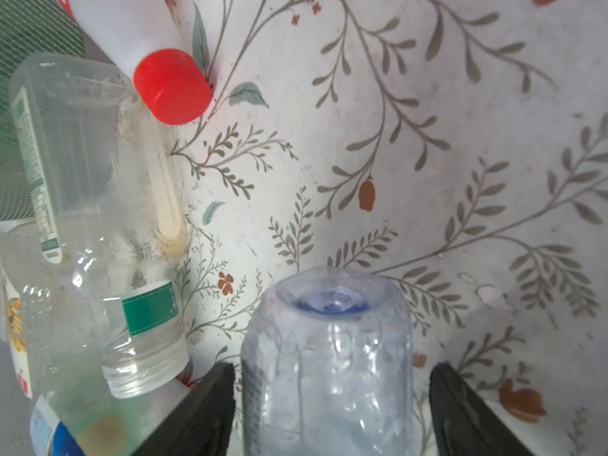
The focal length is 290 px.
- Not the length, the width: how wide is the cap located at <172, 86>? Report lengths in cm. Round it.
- 3 centimeters
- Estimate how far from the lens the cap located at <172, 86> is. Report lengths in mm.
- 131 millimeters
